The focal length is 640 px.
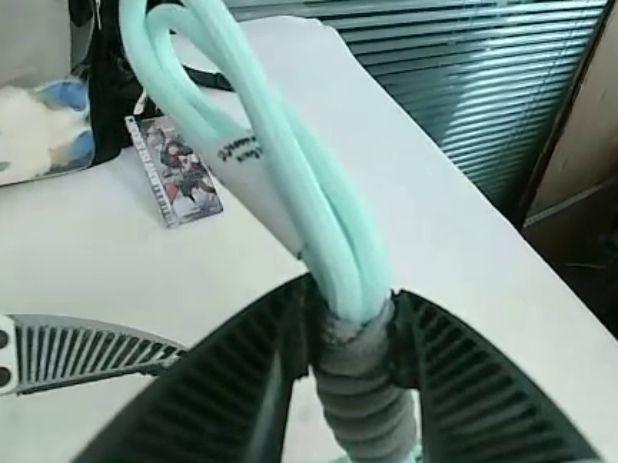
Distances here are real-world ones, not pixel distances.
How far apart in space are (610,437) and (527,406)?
0.479 m

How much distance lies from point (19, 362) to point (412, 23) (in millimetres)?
883

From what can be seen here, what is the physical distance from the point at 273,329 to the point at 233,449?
3.1cm

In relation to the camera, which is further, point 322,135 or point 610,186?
point 610,186

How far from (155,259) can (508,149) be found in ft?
3.403

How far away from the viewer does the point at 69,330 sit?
0.245 meters

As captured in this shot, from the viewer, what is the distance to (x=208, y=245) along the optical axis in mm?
547

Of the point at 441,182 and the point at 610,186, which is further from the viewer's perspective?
the point at 610,186

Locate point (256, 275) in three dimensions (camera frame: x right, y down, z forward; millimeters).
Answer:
(-42, 35, 537)

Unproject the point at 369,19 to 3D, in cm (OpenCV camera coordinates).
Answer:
(8.9, -31.5, 93.8)

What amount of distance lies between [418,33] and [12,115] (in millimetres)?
686

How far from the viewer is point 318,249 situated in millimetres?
128

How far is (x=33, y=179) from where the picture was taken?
0.543 metres

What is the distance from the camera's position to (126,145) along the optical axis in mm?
588

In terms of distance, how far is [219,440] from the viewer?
9.3cm

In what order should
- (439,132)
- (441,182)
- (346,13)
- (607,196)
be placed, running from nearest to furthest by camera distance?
(441,182) < (346,13) < (439,132) < (607,196)

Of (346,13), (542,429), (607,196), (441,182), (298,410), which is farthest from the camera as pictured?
(607,196)

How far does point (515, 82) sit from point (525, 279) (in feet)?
2.450

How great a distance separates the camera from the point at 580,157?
137.9cm

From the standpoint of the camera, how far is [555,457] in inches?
3.30

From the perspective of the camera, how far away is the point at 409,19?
97.8cm

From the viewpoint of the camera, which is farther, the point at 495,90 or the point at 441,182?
the point at 495,90

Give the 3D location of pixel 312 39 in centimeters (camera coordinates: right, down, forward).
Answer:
(0.4, -24.1, 80.0)
